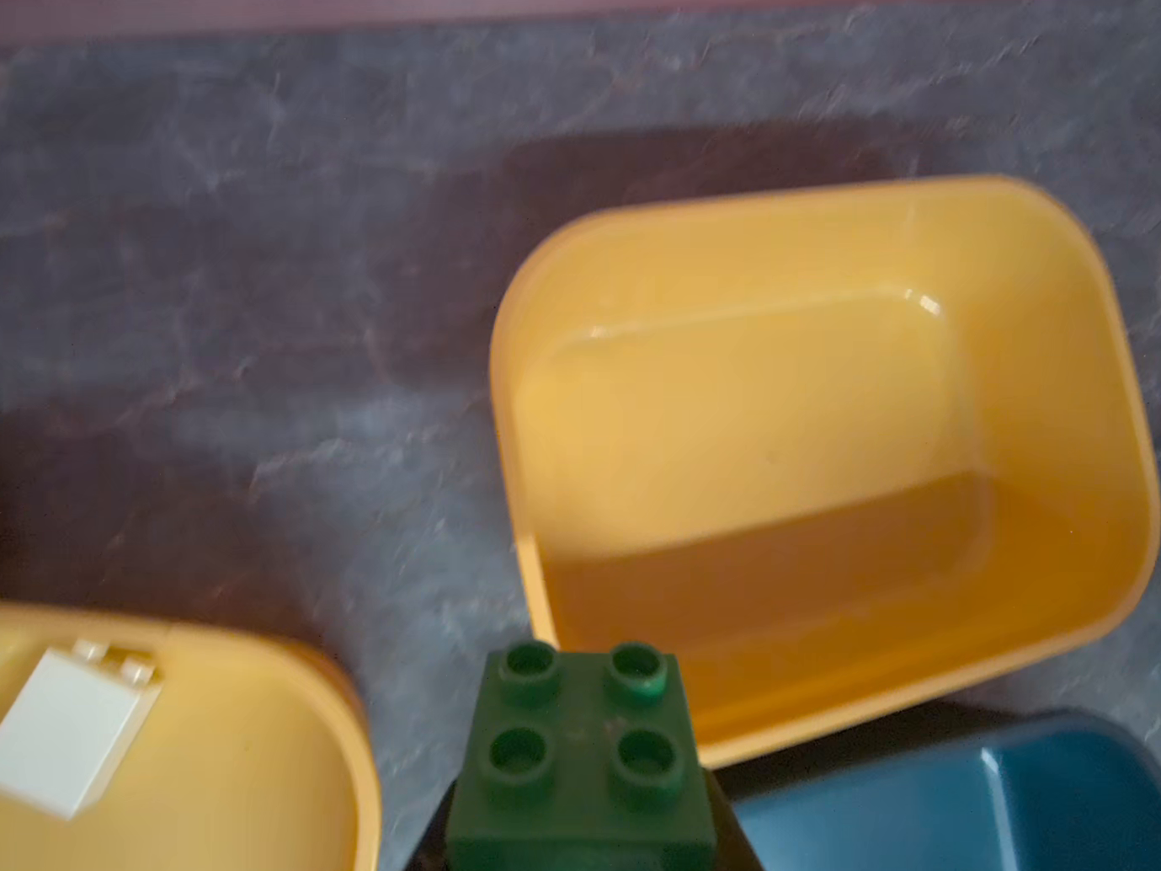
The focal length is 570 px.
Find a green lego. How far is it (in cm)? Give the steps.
Location: (579, 815)
Edge pixels: (449, 815), (710, 815)
Apparent span = 710 - 449 = 261 px
Actual span: about 3.1 cm
Distance = focal length * actual span / apparent span = 570 * 3.1 / 261 = 6.8 cm
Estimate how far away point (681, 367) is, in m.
0.24
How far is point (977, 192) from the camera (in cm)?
21.1
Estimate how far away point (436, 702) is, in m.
0.22
